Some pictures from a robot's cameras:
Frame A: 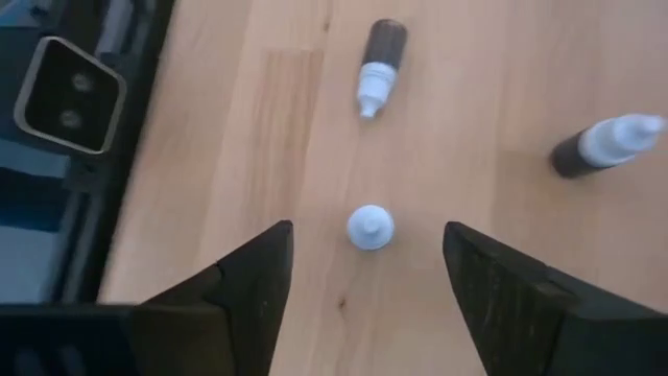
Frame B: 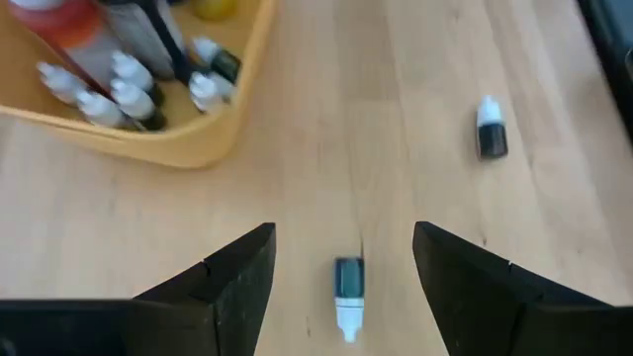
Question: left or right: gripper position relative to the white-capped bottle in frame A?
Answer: left

